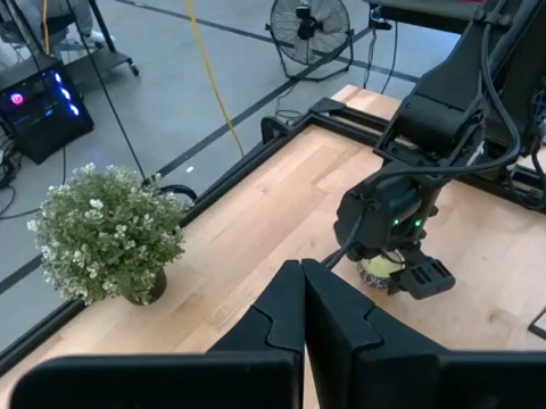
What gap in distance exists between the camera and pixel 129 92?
2744 mm

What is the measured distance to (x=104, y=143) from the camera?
2286 mm

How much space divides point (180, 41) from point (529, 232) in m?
3.345

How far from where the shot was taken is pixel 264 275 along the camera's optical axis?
56.4 centimetres

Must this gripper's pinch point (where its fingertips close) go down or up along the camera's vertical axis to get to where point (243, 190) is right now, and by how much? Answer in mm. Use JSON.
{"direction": "up", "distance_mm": 47}

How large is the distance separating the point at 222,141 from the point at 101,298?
1885 millimetres

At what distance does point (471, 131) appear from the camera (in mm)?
351

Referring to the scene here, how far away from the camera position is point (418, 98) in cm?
36.6

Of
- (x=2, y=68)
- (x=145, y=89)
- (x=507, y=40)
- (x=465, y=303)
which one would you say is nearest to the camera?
(x=507, y=40)

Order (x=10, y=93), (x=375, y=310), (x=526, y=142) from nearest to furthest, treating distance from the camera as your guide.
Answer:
(x=375, y=310) < (x=526, y=142) < (x=10, y=93)

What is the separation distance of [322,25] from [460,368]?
2.702 meters

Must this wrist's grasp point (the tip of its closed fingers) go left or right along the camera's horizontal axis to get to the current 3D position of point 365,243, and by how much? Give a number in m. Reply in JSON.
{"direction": "right", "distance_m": 0.092}

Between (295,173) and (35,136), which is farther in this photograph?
(35,136)

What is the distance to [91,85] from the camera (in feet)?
9.308

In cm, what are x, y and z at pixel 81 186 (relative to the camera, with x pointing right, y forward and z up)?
(-22.6, 42.5, 2.1)

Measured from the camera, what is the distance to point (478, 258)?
0.553m

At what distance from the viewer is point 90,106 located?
2.616 m

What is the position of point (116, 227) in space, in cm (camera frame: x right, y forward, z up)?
(-17.4, 40.3, -2.6)

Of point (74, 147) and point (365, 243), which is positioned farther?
point (74, 147)

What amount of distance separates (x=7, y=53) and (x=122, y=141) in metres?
1.408

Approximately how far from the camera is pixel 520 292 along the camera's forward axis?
51.1 cm

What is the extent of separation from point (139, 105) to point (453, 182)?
242.5cm

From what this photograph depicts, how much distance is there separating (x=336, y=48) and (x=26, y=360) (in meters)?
2.547

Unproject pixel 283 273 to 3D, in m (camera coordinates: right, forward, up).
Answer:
(0.003, 0.095, -0.018)

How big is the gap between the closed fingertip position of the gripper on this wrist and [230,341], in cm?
5.0

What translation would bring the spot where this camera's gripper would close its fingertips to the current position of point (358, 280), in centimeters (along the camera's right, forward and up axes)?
(11.9, 43.5, -9.1)
